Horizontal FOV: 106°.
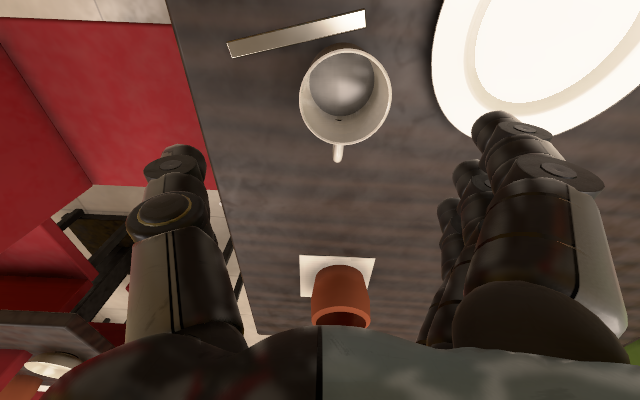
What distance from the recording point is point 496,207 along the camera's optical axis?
73mm

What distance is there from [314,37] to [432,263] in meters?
0.468

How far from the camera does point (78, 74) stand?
586 mm

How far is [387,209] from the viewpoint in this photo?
0.427 m

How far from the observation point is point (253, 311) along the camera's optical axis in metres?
0.662

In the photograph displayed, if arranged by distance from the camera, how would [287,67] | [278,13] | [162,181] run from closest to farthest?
[162,181]
[278,13]
[287,67]

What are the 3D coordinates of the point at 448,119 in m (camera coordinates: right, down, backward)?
(0.164, -0.103, -0.309)

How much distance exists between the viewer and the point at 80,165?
2.444ft

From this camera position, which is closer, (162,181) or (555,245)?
(555,245)

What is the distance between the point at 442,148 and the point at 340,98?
0.168m

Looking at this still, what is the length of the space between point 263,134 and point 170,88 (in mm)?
423

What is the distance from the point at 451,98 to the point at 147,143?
30.19 inches

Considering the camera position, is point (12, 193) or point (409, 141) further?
point (12, 193)

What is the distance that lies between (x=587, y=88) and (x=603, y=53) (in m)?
0.036

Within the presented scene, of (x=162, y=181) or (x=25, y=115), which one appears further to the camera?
(x=25, y=115)

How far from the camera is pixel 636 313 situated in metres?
0.608

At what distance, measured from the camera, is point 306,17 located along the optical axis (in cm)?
26.5

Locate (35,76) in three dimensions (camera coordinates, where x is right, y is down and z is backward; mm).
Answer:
(-697, -302, -592)

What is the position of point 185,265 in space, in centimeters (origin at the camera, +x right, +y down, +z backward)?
(-4.3, 2.1, -7.7)

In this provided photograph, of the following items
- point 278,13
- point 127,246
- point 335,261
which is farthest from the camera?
point 127,246

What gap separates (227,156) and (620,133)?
557mm

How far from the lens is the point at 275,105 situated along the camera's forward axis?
32.3 centimetres

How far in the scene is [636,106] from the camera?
31.0 cm
